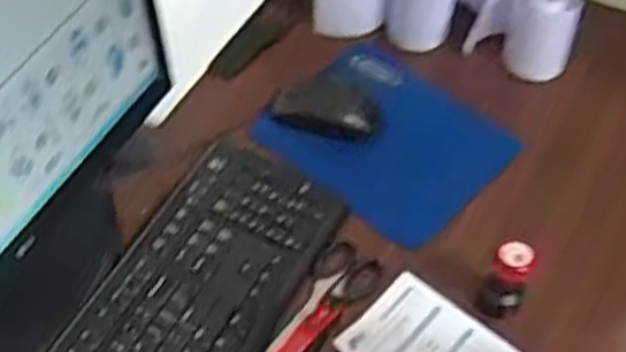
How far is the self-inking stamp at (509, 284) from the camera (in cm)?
75.6
